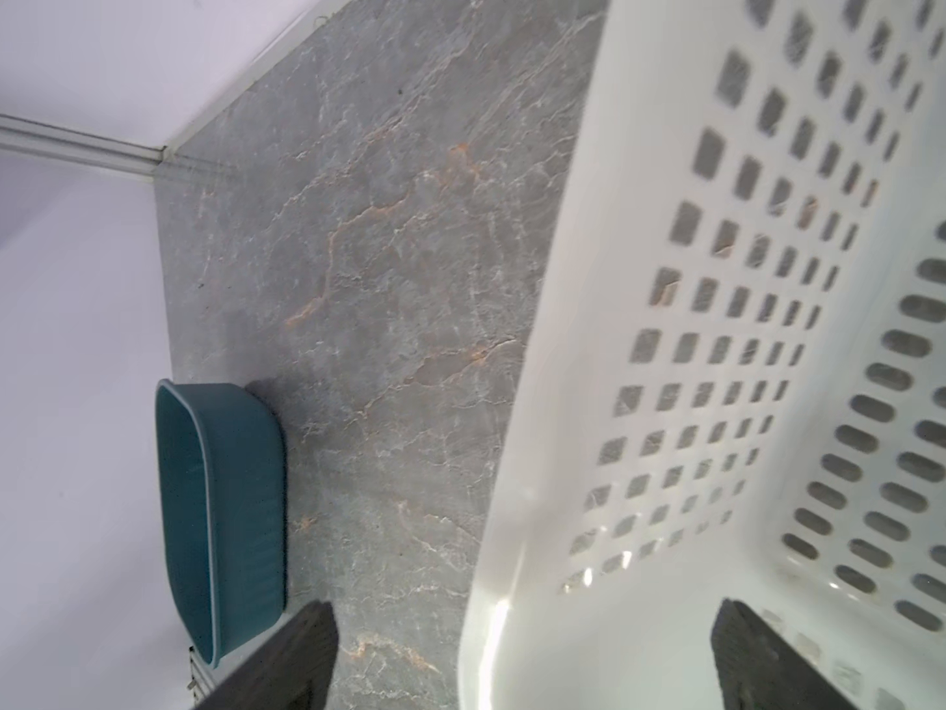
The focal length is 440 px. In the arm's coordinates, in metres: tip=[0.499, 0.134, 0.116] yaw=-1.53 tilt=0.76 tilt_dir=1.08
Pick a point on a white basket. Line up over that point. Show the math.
White basket: pixel (861, 473)
Where the gripper would land: (518, 626)
Offset right in the picture ≈ 0.055 m
Offset up in the picture ≈ 0.018 m
Picture right, in the arm's axes = (cos(yaw), sin(yaw)) = (cos(-1.53), sin(-1.53)) = (0.041, -0.999)
Picture up, in the arm's axes = (-sin(yaw), cos(yaw)) = (0.999, 0.041)
Move = offset right * picture right + offset up * picture up = 0.055 * (0.041, -0.999) + 0.018 * (0.999, 0.041) = (0.020, -0.054) m
New position = tip + move = (0.499, 0.134) + (0.020, -0.054) = (0.519, 0.080) m
Distance to move = sqrt(0.020^2 + (-0.054)^2) = 0.058 m
Lined up before the move (within 0.02 m)? 0.058 >= 0.02, so no
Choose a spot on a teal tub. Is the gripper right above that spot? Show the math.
Teal tub: pixel (219, 435)
Where the gripper would land: (518, 626)
Offset right in the picture ≈ -0.361 m
Offset up in the picture ≈ -0.023 m, after correcting for the viewing angle (in raw pixels, the point is above the landing spot)
Picture right, in the arm's axes = (cos(yaw), sin(yaw)) = (cos(-1.53), sin(-1.53)) = (0.041, -0.999)
Picture up, in the arm's axes = (-sin(yaw), cos(yaw)) = (0.999, 0.041)
Move = offset right * picture right + offset up * picture up = -0.361 * (0.041, -0.999) + (-0.023) * (0.999, 0.041) = (-0.038, 0.360) m
New position = tip + move = (0.499, 0.134) + (-0.038, 0.360) = (0.461, 0.494) m
Distance to move = sqrt((-0.038)^2 + 0.360^2) = 0.362 m
Lined up (within 0.02 m)? 0.362 >= 0.02, so no
